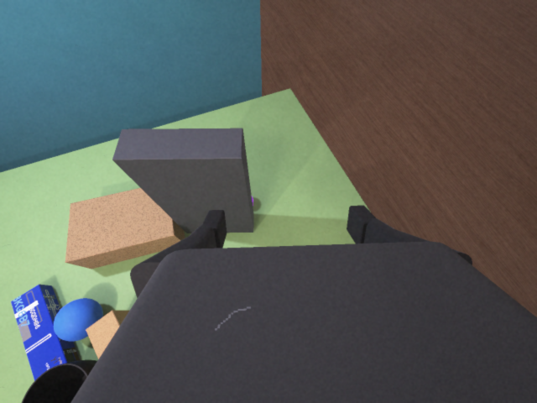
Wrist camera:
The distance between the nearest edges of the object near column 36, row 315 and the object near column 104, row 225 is 6.2cm.
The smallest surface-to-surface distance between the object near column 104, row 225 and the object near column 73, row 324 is 5.2cm.
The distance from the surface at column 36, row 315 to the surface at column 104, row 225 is 15.8cm.
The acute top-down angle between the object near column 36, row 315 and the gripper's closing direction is 54 deg.
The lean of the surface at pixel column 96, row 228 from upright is 90 deg.
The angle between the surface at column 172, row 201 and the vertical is 0 deg.
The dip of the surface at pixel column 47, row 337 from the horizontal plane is 0 deg.
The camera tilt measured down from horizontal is 65 deg.
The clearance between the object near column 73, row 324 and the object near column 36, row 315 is 0.6cm.
